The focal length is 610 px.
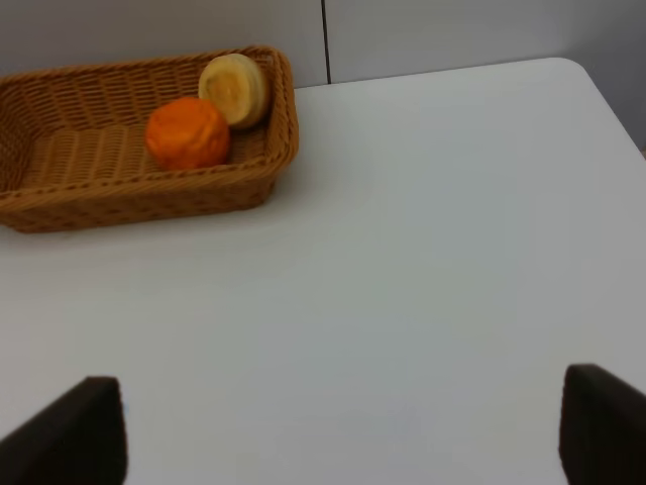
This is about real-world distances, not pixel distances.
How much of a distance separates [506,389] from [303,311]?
0.507 feet

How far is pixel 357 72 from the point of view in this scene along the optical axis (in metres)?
0.675

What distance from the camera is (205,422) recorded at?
0.405 metres

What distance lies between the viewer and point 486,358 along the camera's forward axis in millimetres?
423

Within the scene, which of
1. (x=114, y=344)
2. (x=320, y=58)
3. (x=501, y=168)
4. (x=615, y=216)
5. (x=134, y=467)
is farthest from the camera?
(x=320, y=58)

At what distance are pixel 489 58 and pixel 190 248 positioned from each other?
1.304 ft

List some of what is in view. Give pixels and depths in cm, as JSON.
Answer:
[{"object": "tan basket", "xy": [132, 207], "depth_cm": 51.9}]

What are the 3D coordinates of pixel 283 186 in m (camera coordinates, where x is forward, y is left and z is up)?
(0.569, 0.035, 0.057)

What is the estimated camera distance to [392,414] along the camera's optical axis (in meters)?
0.398

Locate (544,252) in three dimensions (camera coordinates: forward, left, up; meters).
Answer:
(0.487, -0.178, -0.004)

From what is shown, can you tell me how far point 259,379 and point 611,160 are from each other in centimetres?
37.7

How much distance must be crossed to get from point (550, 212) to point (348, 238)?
172mm

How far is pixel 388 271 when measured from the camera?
1.592 ft

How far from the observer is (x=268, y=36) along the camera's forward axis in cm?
63.0

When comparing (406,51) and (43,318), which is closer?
(43,318)

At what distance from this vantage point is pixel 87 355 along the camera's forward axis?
451mm

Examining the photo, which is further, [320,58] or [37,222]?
[320,58]

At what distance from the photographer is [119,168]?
1.920 feet
